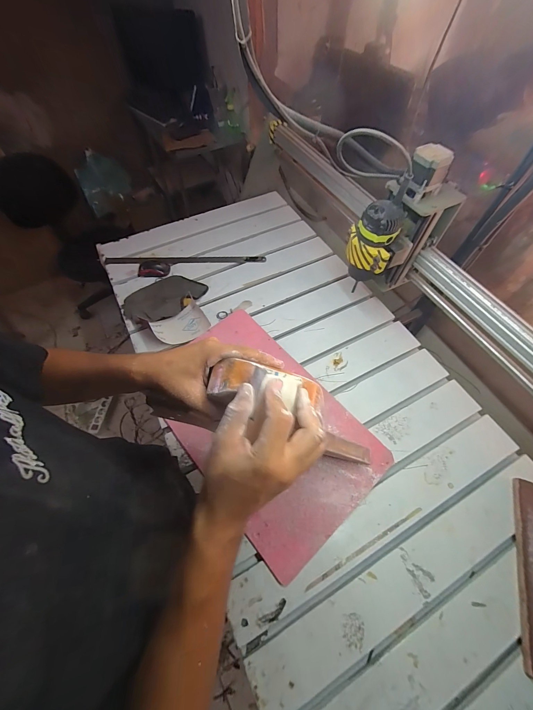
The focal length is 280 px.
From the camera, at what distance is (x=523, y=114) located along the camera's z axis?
2.399 ft

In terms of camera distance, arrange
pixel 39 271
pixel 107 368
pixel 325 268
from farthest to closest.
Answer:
pixel 39 271 → pixel 325 268 → pixel 107 368

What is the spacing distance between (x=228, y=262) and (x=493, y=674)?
1.06 metres

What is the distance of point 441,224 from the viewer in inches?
23.14

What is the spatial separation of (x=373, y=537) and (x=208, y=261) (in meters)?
0.85

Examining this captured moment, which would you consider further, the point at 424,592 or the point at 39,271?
the point at 39,271

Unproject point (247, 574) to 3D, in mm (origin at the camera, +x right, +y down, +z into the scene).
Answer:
(-35, 406, 511)

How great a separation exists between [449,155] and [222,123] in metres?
1.31

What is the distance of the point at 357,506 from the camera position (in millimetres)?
559

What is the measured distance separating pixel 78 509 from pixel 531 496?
777mm

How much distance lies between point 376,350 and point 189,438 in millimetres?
524

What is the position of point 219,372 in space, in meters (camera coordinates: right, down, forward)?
(-0.052, 0.020, 0.306)

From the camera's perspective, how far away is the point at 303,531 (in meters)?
0.53

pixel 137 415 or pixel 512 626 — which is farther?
pixel 137 415

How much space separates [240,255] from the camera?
91.5cm

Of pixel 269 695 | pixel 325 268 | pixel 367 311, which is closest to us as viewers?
pixel 269 695

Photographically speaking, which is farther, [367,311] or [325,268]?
[325,268]

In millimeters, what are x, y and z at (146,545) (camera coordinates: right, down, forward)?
(-140, 223, 324)

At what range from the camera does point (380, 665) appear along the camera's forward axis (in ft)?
1.48

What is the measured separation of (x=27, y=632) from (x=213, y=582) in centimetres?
13.3

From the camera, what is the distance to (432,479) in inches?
23.15

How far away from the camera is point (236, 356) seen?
30.6 cm

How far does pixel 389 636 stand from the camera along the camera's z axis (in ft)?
1.54
